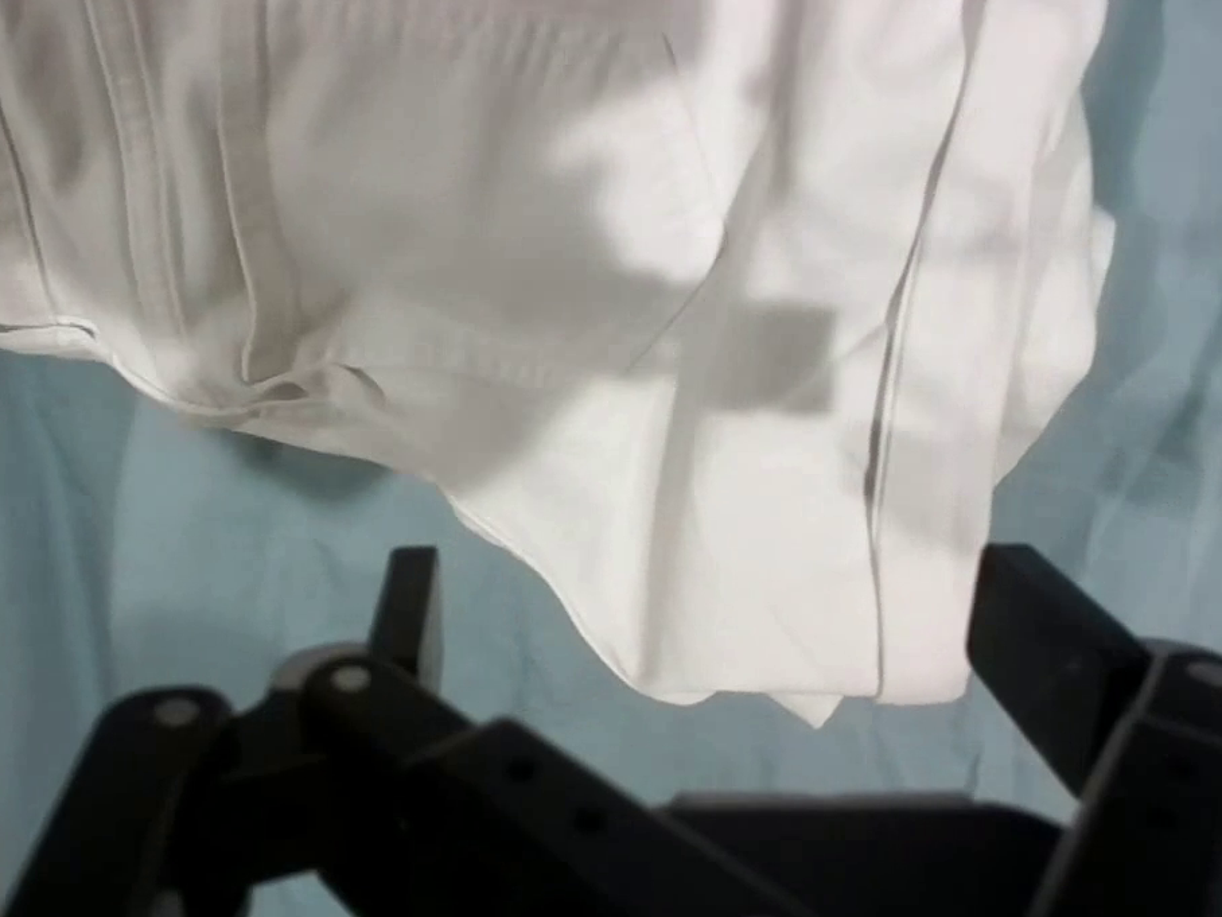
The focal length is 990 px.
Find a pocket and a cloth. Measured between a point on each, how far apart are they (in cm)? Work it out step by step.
Pocket: pixel (477, 220), depth ≈ 30.5 cm
Cloth: pixel (638, 264), depth ≈ 30.8 cm
Difference across the image ≈ 5.2 cm
Depth difference = 30.8 − 30.5 = 0.3 cm
Total distance = √(difference across the image² + depth difference²) = √(5.2² + 0.3²) = 5.2 cm
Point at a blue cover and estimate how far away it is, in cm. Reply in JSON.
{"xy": [106, 550], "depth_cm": 41.7}
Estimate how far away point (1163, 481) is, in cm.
35.1
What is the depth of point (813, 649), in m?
0.309
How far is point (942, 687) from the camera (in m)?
0.300
